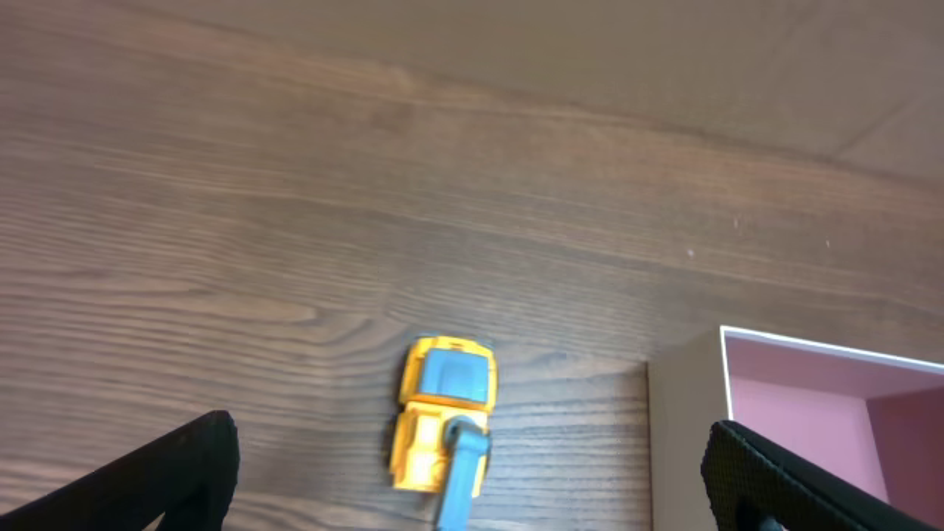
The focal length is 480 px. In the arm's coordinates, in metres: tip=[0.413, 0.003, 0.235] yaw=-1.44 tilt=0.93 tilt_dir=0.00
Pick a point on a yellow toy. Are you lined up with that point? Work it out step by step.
Yellow toy: at (450, 375)
Spot straight below the gripper: (411, 481)
Error right in the image ~ 0.017 m
Error up in the image ~ 0.055 m
Image right, in the arm's axes = (cos(yaw), sin(yaw)) = (cos(-1.44), sin(-1.44)) = (0.130, -0.991)
Image up, in the arm's axes = (-sin(yaw), cos(yaw)) = (0.991, 0.130)
Move = error right * image right + error up * image up = 0.017 * (0.130, -0.991) + 0.055 * (0.991, 0.130) = (0.057, -0.010) m
Target = tip + move = (0.413, 0.003) + (0.057, -0.010) = (0.470, -0.007) m
Distance to move = sqrt(0.057**2 + (-0.010)**2) = 0.058 m
Lined up (within 0.02 m)? 0.058 >= 0.02, so no
